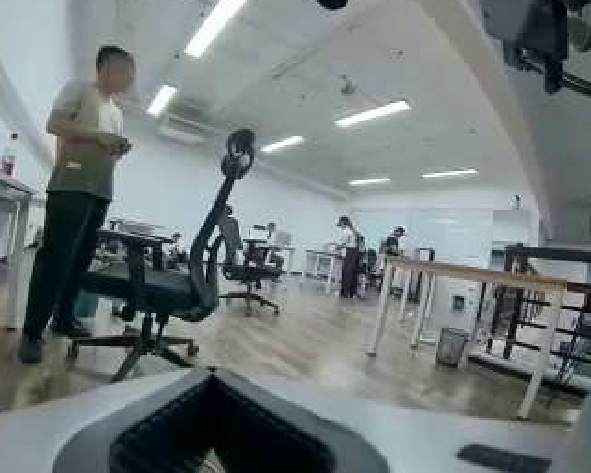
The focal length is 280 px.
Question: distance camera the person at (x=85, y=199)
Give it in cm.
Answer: 100.8

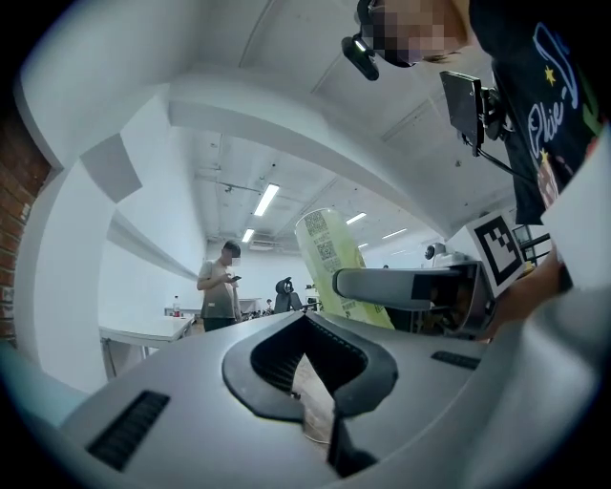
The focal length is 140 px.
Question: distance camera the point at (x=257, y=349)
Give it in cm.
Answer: 6.1

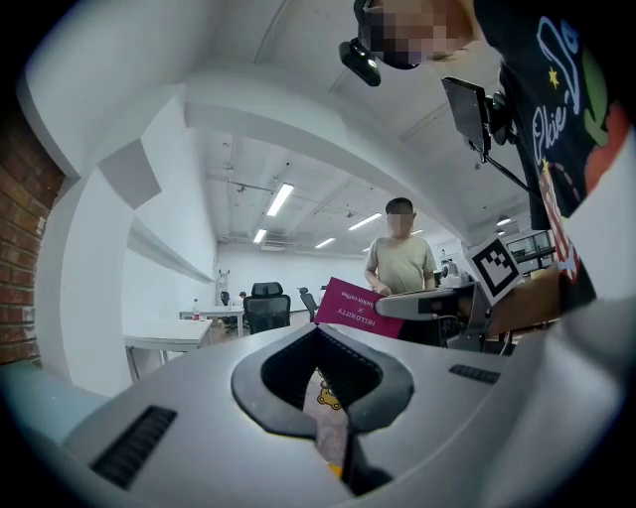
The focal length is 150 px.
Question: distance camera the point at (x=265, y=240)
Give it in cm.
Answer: 527.1

